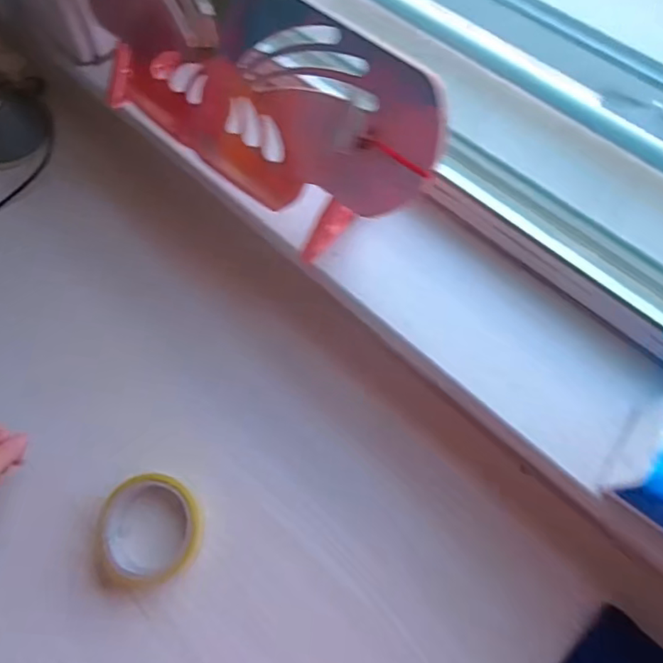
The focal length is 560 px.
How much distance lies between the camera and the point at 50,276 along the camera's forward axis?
671 mm

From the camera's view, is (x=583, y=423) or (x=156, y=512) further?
(x=156, y=512)

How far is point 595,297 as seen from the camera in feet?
1.82

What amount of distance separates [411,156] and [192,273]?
13.93 inches

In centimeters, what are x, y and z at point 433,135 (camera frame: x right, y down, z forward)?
(7.6, -15.1, 41.9)

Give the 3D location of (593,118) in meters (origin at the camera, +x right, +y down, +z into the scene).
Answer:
(0.199, -0.166, 0.433)

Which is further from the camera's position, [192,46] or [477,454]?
[477,454]

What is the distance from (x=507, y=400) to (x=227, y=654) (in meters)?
0.36

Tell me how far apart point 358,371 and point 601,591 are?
12.05 inches

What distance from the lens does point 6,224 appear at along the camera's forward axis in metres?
0.69

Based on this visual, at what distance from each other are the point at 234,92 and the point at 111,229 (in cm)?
28.8

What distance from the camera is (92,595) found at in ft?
1.93

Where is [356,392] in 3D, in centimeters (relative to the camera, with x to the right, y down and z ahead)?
(2.5, 6.3, 65.9)

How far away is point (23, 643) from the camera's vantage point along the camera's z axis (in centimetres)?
56.2

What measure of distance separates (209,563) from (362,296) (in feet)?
1.03

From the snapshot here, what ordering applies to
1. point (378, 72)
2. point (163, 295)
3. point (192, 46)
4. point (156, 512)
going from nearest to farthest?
point (378, 72) → point (192, 46) → point (156, 512) → point (163, 295)

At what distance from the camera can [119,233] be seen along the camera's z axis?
695 mm

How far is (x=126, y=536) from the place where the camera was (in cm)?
59.1

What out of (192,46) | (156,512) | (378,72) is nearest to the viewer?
(378,72)

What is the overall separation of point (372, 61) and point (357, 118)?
4.5 cm

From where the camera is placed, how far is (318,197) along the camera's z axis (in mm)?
530

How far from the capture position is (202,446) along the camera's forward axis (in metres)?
0.64

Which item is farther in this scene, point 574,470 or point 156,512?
point 156,512
